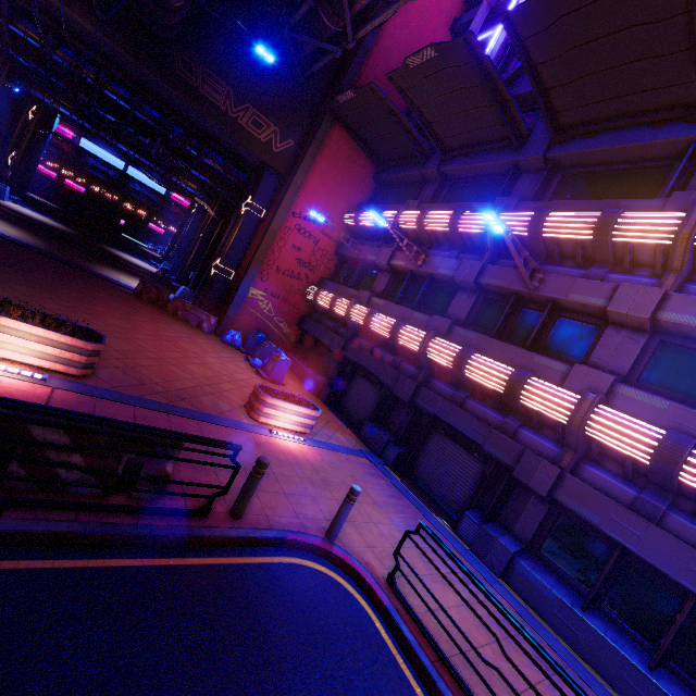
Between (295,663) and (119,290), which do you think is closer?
(295,663)

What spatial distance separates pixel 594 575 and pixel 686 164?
10.2 m

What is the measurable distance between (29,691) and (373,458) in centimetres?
980

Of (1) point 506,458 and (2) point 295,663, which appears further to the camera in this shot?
(1) point 506,458

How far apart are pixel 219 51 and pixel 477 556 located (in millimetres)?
22194

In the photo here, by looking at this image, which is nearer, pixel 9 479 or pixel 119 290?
pixel 9 479

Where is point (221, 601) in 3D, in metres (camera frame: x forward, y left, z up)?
(4.40, 1.60, -3.21)

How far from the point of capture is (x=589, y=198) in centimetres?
1074

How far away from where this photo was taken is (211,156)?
20.3 meters

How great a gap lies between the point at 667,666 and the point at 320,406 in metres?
11.7

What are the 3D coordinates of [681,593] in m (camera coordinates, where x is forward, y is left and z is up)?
(6.55, -6.27, -4.62)

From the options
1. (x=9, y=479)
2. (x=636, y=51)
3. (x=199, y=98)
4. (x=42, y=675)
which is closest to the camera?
(x=42, y=675)

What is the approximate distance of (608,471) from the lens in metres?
7.89

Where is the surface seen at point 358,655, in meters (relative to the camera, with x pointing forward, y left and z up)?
(4.66, -0.14, -4.12)

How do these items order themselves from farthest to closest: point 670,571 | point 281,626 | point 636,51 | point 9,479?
1. point 636,51
2. point 670,571
3. point 281,626
4. point 9,479

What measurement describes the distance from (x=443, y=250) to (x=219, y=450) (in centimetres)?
1134

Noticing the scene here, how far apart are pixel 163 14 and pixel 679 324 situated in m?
18.7

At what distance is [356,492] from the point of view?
20.8 ft

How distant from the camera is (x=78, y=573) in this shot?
12.7 ft

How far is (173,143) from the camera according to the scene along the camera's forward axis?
65.0 feet

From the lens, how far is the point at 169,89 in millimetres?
15625

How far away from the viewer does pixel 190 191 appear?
1142 inches

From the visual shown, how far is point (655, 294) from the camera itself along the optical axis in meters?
7.93
